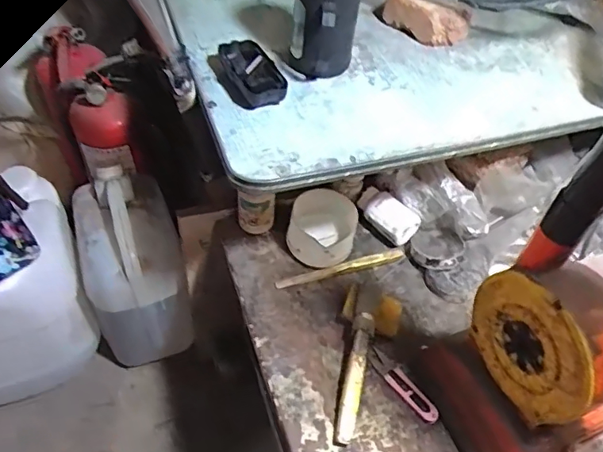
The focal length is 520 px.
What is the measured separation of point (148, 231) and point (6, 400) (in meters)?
0.401

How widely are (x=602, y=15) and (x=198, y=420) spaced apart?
90.4cm

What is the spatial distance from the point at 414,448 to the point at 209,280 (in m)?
0.421

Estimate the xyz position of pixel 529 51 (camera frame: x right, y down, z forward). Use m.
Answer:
(0.315, -0.241, 0.717)

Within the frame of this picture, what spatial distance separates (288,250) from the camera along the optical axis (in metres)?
0.700

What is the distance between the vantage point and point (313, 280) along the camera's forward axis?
2.183 feet

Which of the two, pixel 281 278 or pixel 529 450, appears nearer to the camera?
pixel 529 450

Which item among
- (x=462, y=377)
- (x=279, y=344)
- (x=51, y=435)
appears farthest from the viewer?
(x=51, y=435)

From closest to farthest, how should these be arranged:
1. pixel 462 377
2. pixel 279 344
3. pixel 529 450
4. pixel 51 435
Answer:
pixel 529 450
pixel 462 377
pixel 279 344
pixel 51 435

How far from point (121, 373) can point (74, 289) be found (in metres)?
0.226

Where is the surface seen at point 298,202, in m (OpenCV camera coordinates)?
(-0.004, -0.031, 0.689)

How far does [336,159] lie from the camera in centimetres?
54.4

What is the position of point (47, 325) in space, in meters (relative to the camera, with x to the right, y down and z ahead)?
(-0.365, 0.143, 0.745)

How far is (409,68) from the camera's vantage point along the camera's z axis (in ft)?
2.199

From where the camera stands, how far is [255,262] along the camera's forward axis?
2.250 ft

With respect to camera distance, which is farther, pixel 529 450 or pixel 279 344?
pixel 279 344

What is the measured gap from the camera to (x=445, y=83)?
0.649 m

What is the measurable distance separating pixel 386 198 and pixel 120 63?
0.451 meters

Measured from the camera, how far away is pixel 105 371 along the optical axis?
37.12 inches

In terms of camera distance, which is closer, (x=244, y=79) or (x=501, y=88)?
(x=244, y=79)

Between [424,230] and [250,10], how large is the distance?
40.5 centimetres

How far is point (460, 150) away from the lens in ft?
1.903

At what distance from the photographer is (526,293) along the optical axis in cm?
43.2
